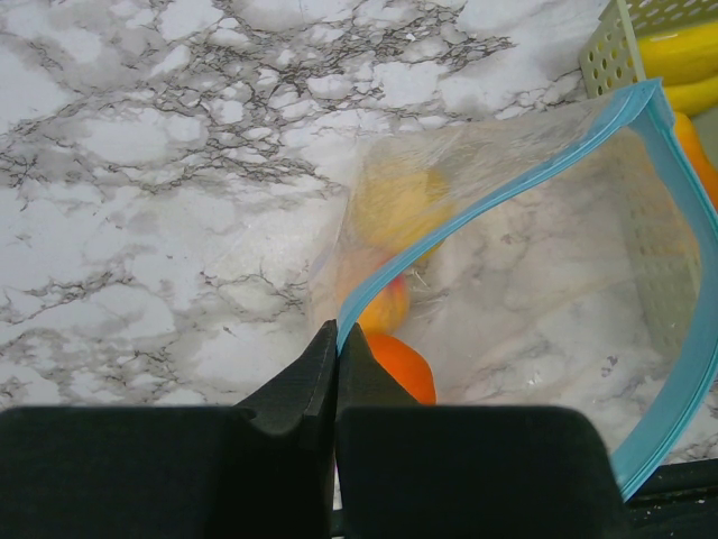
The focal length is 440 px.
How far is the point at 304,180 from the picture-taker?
1.267 ft

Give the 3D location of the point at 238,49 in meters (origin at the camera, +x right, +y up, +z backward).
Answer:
(-0.112, 0.202, -0.392)

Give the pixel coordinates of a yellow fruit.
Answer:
(398, 202)

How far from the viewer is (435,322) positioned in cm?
37.8

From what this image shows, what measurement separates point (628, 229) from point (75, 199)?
485mm

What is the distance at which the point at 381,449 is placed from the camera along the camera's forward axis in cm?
3.1

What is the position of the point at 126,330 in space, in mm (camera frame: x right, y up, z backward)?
(-211, -50, -389)

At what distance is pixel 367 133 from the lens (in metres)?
0.39

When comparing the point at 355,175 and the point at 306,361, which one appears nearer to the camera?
the point at 306,361

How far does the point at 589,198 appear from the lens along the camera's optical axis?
375mm

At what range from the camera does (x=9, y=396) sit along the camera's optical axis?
39.2 cm

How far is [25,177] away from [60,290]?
108 millimetres

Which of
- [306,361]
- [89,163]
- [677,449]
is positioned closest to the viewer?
[306,361]

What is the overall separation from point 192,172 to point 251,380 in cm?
19.1

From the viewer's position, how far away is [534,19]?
1.253ft

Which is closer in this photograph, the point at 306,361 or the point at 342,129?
the point at 306,361

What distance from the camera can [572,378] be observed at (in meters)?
0.37

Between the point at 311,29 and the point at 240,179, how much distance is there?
148 mm

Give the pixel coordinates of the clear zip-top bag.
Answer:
[539, 292]
